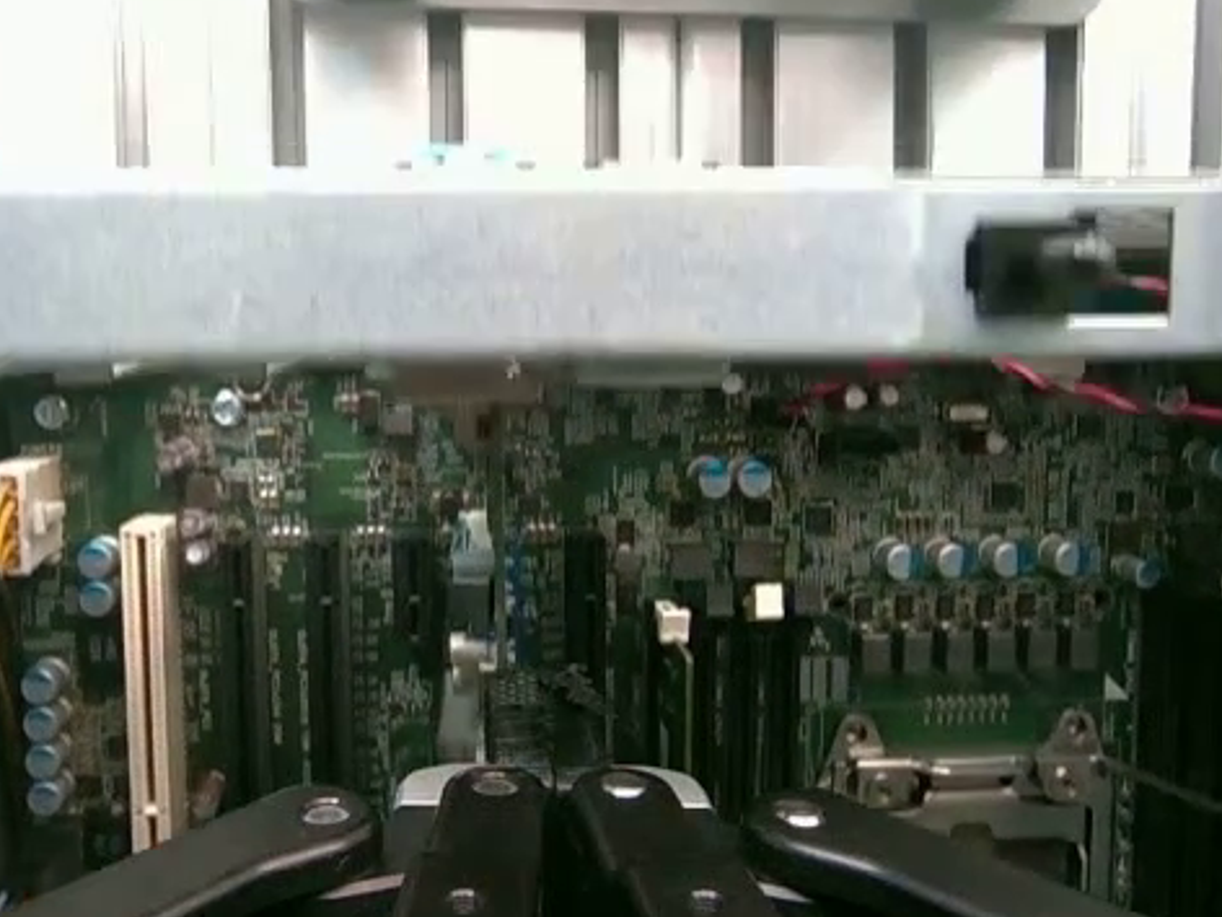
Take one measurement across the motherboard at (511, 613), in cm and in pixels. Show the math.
True span ≈ 27.3 cm
Opposite edges: (23, 598), (1135, 634)
Span in pixels = √((1135 − 23)² + (634 − 598)²) = 1113 px
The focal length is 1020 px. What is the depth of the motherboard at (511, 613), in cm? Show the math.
Depth = focal length × true span / span in pixels = 1020 × 27.3 / 1113 = 25.0 cm
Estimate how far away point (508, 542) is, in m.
0.246
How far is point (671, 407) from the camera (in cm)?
24.4
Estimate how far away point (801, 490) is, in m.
0.247
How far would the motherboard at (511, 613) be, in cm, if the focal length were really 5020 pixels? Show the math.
Depth = focal length × true span / span in pixels = 5020 × 27.3 / 1113 = 123.1 cm
